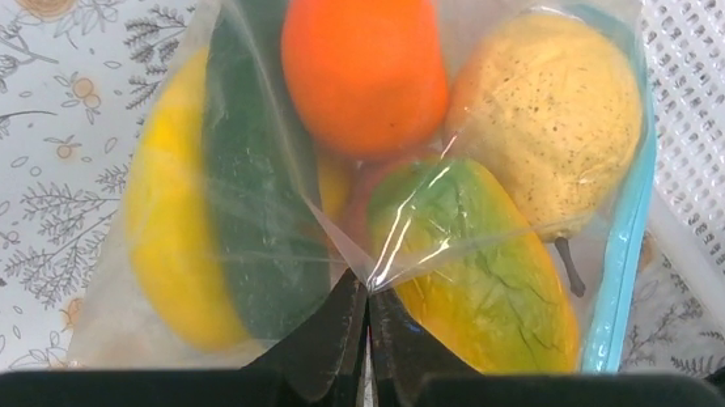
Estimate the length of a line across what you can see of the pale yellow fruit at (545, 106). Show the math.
Physical size ≈ 6.9 cm
Opposite edges: (485, 43), (620, 185)
Size in pixels = √((620 - 485)² + (185 - 43)²) = 196 px
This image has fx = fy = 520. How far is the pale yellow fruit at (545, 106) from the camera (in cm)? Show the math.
Depth = focal length · physical size / size in pixels = 520 · 6.9 / 196 = 18.3 cm
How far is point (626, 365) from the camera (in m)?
0.379
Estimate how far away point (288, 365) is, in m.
0.079
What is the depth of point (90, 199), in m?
0.333
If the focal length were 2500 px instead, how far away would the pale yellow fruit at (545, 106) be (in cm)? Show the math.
Depth = focal length · physical size / size in pixels = 2500 · 6.9 / 196 = 88.0 cm
